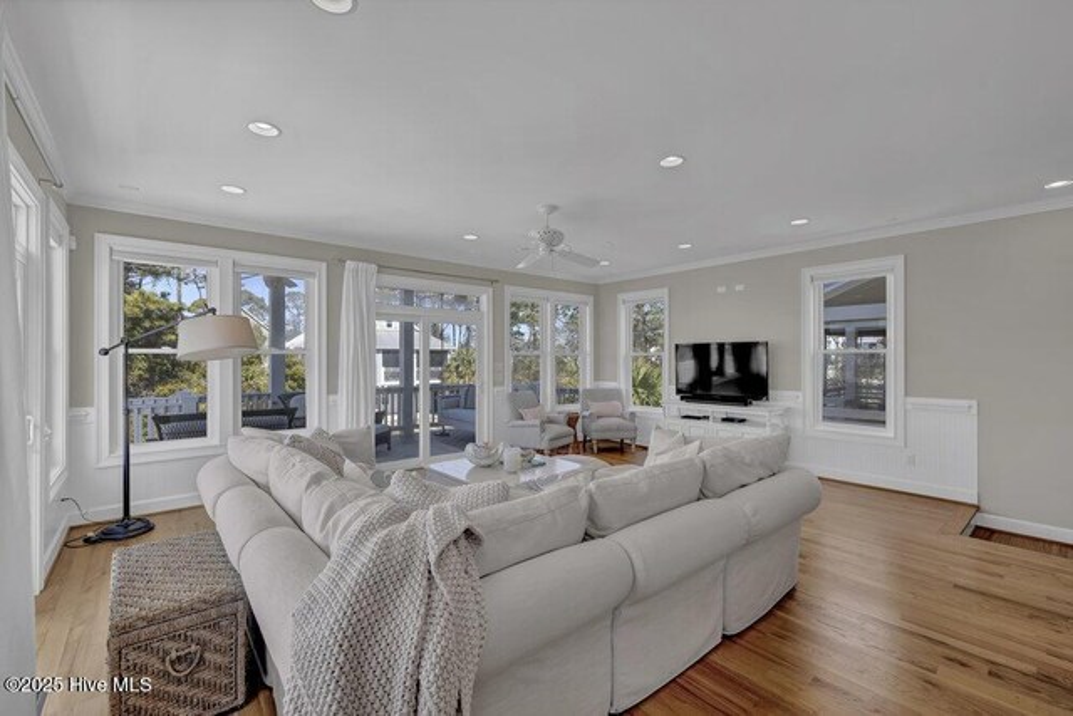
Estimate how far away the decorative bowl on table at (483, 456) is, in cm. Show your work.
Edges: (464, 454), (501, 456)
Physical size ~ 31.7 cm
Size in the image = sqrt((501 - 464)**2 + (456 - 454)**2) = 37 px
Focal length ~ 480 px
Distance from the camera = focal length * physical size / size in the image = 480 * 31.7 / 37 = 411.2 cm
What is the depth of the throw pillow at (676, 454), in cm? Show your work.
Edges: (643, 465), (701, 446)
Physical size ~ 36.6 cm
Size in the image = sqrt((701 - 643)**2 + (465 - 446)**2) = 61 px
Distance from the camera = focal length * physical size / size in the image = 480 * 36.6 / 61 = 288.0 cm
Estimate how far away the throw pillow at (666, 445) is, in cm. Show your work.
Edges: (643, 462), (685, 438)
Physical size ~ 32.5 cm
Size in the image = sqrt((685 - 643)**2 + (462 - 438)**2) = 48 px
Distance from the camera = focal length * physical size / size in the image = 480 * 32.5 / 48 = 325.0 cm
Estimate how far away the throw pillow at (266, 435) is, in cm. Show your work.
Edges: (239, 431), (286, 438)
Physical size ~ 31.3 cm
Size in the image = sqrt((286 - 239)**2 + (438 - 431)**2) = 48 px
Distance from the camera = focal length * physical size / size in the image = 480 * 31.3 / 48 = 313.0 cm
